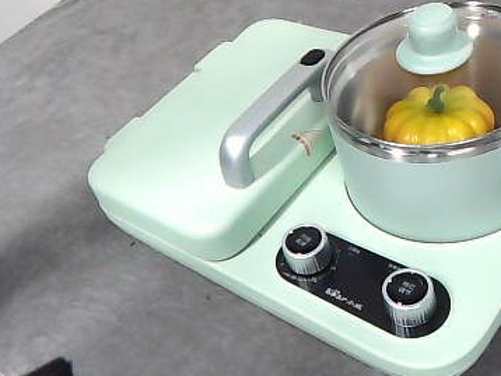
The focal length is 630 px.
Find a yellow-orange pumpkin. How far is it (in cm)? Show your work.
Pixel: (437, 115)
Opposite edges: (385, 114), (494, 114)
Span in the image = 494 - 385 = 109 px
True span: about 7.8 cm
Distance = focal length * true span / span in the image = 630 * 7.8 / 109 = 45.1 cm
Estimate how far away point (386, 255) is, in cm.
44.6
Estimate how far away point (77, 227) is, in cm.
62.1
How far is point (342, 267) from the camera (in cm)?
44.5
